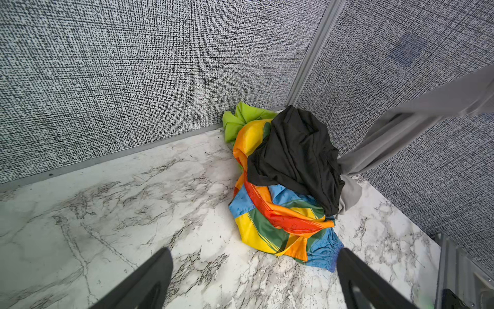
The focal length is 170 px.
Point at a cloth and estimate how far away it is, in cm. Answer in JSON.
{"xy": [294, 159], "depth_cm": 37.4}
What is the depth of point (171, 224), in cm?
35.3
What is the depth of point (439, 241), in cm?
56.1
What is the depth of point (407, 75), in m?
0.53
